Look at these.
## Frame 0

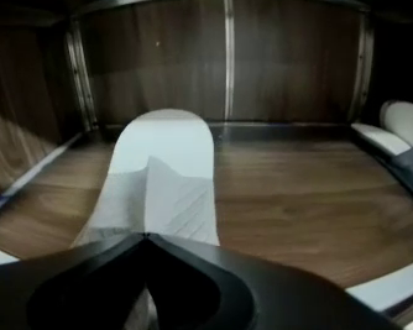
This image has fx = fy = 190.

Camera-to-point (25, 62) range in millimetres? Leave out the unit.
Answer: 191
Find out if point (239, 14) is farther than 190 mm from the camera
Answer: Yes.
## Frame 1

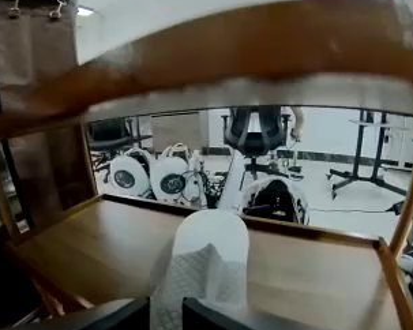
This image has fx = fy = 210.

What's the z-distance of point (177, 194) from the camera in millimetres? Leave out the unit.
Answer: 1394
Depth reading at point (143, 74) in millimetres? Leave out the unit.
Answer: 70
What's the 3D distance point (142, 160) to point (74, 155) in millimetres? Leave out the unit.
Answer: 1230
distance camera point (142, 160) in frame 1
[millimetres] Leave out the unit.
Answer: 1767
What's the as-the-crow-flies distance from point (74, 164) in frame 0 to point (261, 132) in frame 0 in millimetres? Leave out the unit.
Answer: 364
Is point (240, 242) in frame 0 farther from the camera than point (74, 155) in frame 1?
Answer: No.
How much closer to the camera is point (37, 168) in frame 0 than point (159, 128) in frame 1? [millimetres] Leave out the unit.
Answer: 2904
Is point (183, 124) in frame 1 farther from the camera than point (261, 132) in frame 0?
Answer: Yes.
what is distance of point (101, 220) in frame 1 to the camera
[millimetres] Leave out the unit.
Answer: 405
